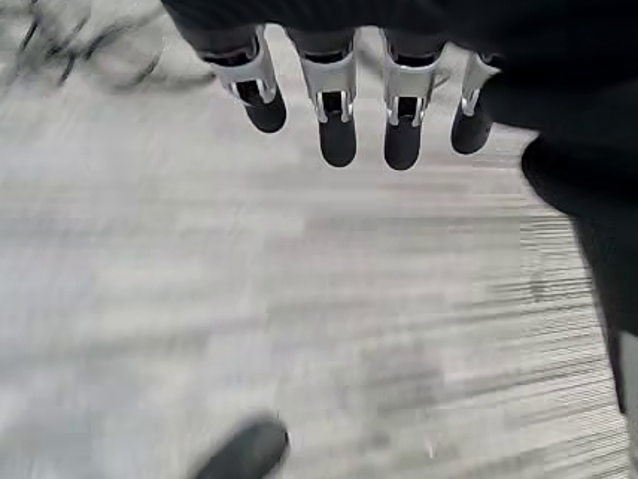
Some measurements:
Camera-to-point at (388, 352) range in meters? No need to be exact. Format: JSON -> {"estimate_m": 0.61}
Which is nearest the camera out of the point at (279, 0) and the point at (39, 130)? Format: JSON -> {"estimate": "point at (279, 0)"}
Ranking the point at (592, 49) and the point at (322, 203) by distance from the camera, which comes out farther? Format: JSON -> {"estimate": "point at (322, 203)"}
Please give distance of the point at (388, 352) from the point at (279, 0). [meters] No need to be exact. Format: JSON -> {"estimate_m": 0.57}
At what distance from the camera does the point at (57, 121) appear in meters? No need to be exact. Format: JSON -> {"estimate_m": 0.59}
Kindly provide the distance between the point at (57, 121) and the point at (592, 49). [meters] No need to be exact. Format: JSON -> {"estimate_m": 0.65}
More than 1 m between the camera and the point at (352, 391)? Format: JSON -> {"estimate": false}
